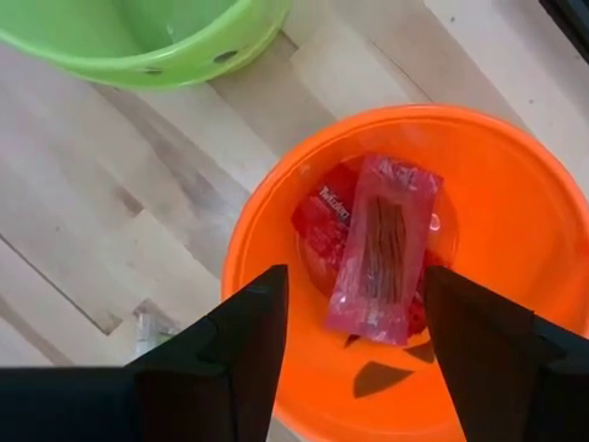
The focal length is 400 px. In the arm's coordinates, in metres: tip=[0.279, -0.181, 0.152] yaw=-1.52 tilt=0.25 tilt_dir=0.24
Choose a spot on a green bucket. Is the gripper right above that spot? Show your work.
Green bucket: pixel (131, 43)
Spot straight below the gripper: (356, 226)
Offset right in the picture ≈ -0.136 m
Offset up in the picture ≈ 0.109 m
Picture right, in the arm's axes = (cos(yaw), sin(yaw)) = (cos(-1.52), sin(-1.52)) = (0.051, -0.999)
Picture up, in the arm's axes = (-sin(yaw), cos(yaw)) = (0.999, 0.051)
Move = offset right · picture right + offset up · picture up = -0.136 · (0.051, -0.999) + 0.109 · (0.999, 0.051) = (0.102, 0.141) m
Goal = tip + move = (0.279, -0.181) + (0.102, 0.141) = (0.381, -0.040) m
Length of the move = √(0.102² + 0.141²) = 0.174 m
Lined up (within 0.02 m)? 0.174 ≥ 0.02, so no
